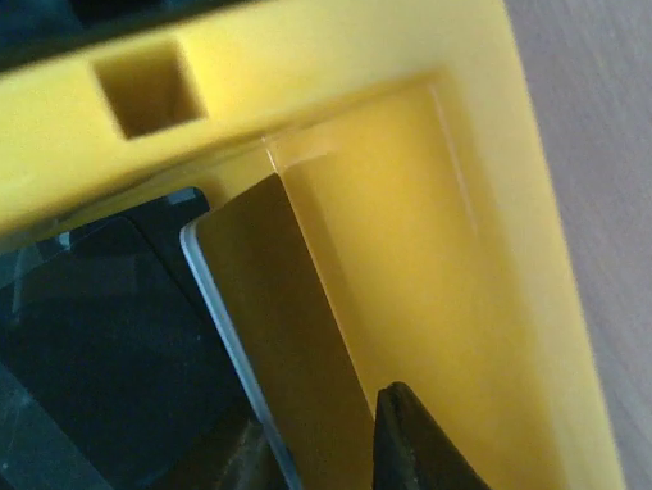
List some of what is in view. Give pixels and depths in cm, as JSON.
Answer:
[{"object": "dark card", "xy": [263, 309], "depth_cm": 9.5}]

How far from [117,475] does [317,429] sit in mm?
53

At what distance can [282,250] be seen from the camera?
110 millimetres

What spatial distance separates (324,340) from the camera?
0.381ft

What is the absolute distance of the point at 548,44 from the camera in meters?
0.142

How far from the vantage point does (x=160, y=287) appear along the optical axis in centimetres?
12.1

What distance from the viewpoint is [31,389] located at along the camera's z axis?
11.2cm

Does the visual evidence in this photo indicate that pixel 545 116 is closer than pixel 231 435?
No

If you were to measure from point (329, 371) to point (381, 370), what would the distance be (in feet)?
0.049

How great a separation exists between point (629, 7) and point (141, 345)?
0.559 feet

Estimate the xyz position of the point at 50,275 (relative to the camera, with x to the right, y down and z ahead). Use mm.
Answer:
(-63, 7, 114)

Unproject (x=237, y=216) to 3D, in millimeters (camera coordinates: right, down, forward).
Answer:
(-17, -6, 98)

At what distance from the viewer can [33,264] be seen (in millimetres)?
112

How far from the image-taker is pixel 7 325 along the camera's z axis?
11.1 cm

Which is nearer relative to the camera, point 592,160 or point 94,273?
point 94,273

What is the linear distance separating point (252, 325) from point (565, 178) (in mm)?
108

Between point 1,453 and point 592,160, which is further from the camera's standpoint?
point 592,160

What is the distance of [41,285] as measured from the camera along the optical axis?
114 millimetres
